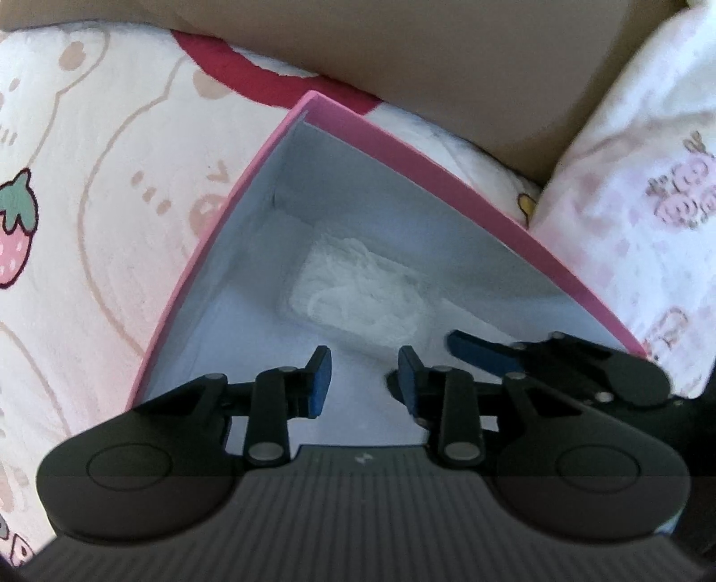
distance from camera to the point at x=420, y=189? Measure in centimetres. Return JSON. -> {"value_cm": 13.6}
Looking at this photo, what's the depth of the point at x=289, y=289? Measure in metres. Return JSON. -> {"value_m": 0.178}
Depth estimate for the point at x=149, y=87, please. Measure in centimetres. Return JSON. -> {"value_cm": 17.5}
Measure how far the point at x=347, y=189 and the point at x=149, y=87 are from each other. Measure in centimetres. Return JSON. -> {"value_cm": 17.5}
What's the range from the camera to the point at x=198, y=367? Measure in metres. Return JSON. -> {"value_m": 0.165}
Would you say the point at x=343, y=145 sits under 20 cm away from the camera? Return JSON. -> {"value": true}
